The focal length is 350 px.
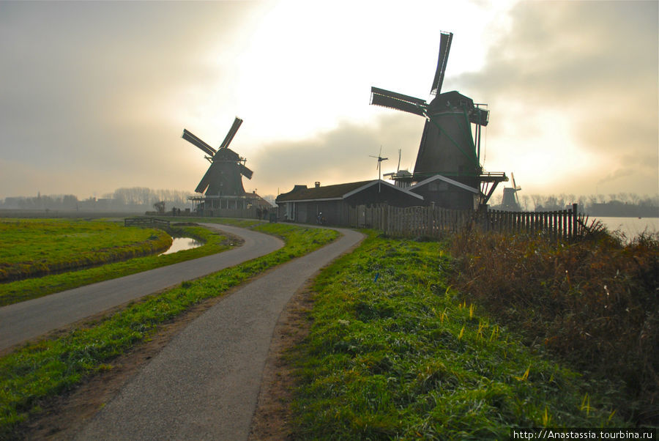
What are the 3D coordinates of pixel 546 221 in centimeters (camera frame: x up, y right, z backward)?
(-4, 882, -1426)

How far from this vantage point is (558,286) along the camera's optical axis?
21.9 feet

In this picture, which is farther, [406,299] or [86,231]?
[86,231]

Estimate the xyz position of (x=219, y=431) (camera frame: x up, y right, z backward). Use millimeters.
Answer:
(-2346, -1224, -3896)

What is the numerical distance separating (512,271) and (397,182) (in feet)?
139

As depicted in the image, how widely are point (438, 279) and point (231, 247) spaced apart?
1834 centimetres

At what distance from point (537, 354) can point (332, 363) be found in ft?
10.2

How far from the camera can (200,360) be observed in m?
5.78

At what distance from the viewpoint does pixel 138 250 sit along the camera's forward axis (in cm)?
2627

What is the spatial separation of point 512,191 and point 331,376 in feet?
262

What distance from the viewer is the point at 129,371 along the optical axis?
566 cm

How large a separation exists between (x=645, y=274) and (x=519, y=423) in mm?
3788

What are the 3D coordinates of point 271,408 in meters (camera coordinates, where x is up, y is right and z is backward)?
(-2.34, -0.73, -4.38)

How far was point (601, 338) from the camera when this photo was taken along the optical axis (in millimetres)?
5016

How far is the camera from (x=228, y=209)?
73.1 m

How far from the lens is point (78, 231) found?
37.8 meters

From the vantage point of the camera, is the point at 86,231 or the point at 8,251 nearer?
the point at 8,251

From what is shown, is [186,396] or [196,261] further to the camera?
[196,261]

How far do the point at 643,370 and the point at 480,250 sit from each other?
5822 mm

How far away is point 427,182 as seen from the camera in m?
37.2

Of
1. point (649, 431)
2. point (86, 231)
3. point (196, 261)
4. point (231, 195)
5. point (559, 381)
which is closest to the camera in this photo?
point (649, 431)

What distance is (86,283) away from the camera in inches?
567

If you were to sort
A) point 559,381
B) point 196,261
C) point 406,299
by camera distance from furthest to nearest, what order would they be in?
point 196,261
point 406,299
point 559,381
